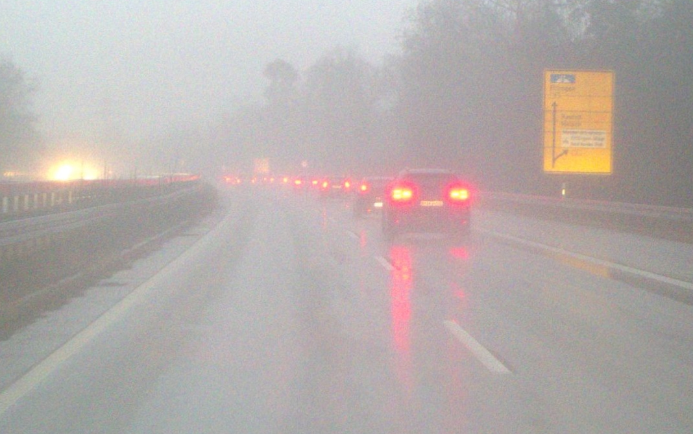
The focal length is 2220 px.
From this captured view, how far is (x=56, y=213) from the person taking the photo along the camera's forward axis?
3612 centimetres

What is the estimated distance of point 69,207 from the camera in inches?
1503

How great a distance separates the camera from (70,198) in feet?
125

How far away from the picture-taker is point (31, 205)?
1289 inches

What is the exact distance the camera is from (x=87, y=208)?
41.3 metres

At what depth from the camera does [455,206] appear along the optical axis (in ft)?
158

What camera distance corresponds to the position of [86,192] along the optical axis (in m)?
41.0
